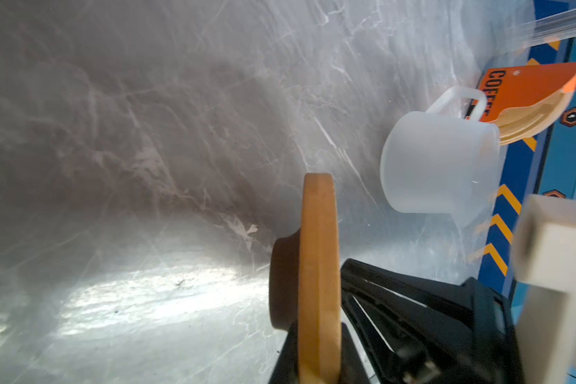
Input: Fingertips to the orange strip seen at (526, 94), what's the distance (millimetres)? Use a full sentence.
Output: The orange strip seen at (526, 94) lies roughly 442 millimetres from the fingertips.
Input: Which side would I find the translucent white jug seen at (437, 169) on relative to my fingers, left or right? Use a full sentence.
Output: From the hand's current position, the translucent white jug seen at (437, 169) is to the right.
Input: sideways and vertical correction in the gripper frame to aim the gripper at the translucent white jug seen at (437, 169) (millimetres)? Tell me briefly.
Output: You'd move 108 millimetres right and 21 millimetres up.
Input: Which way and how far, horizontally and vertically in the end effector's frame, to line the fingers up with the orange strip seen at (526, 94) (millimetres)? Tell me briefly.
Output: Go 311 millimetres right and 69 millimetres up.
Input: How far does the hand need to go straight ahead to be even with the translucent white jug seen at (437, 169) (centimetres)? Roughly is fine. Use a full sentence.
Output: The approach-axis offset between the TCP and the translucent white jug seen at (437, 169) is 13 centimetres.
